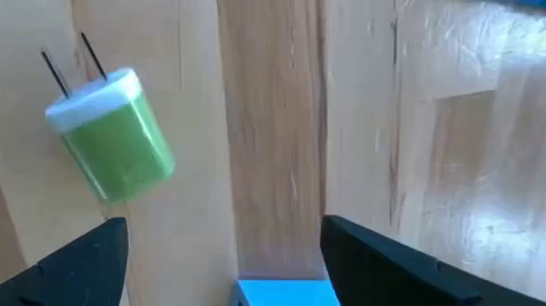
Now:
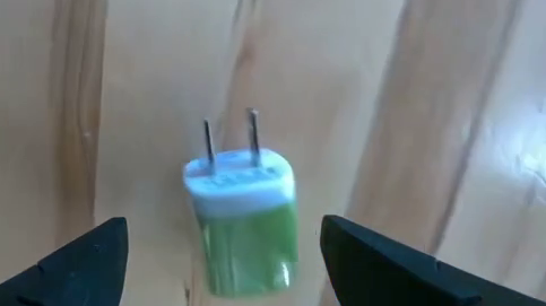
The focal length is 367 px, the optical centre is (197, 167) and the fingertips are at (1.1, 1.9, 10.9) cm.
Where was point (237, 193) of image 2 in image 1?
[83, 104]
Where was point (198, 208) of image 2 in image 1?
[55, 127]
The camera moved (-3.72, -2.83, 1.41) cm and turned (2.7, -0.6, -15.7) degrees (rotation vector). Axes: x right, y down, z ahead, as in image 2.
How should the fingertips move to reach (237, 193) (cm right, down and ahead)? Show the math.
In image 1: (83, 104)
Lens distortion: small
With the camera's turn undone = (83, 104) rotated by (-2.7, 0.6, 15.7) degrees = (107, 94)
Shift in x = 107 - 237 = -130 px
Pixels from centre = 107 - 197 = -90 px
Depth = (focal length * move right - pixels from centre * move ahead) / shift = (367 * (-3.72) - (-90) * 1.41) / (-130) = (-1365.24 - (-126.9)) / (-130) = -1238.34 / (-130) = 9.5 cm
Right of the camera = (x - centre x) * depth / focal length = (237 - 197) * 9.5 / 367 = 1.0 cm
Down from the camera = (y - centre y) * depth / focal length = (193 - 167) * 9.5 / 367 = 0.7 cm
From the fingertips = (right, down, depth) - fingertips = (1.0, 0.7, 9.5) - (1.1, 1.9, 10.9) = (-0.1, -1.2, -1.4) cm
Between the fingers? maybe
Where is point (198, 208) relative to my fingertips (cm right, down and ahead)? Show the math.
In image 1: (55, 127)
Lens distortion: small
With the camera's turn undone = (55, 127) rotated by (-2.7, 0.6, 15.7) degrees = (74, 108)
Shift in x = 74 - 198 = -124 px
Pixels from centre = 74 - 197 = -123 px
Depth = (focal length * move right - pixels from centre * move ahead) / shift = (367 * (-3.72) - (-123) * 1.41) / (-124) = (-1365.24 - (-173.43)) / (-124) = -1191.81 / (-124) = 9.6 cm
Right of the camera = (x - centre x) * depth / focal length = (198 - 197) * 9.6 / 367 = 0.0 cm
Down from the camera = (y - centre y) * depth / focal length = (208 - 167) * 9.6 / 367 = 1.1 cm
From the fingertips = (right, down, depth) - fingertips = (0.0, 1.1, 9.6) - (1.1, 1.9, 10.9) = (-1.1, -0.8, -1.3) cm
Between the fingers? maybe
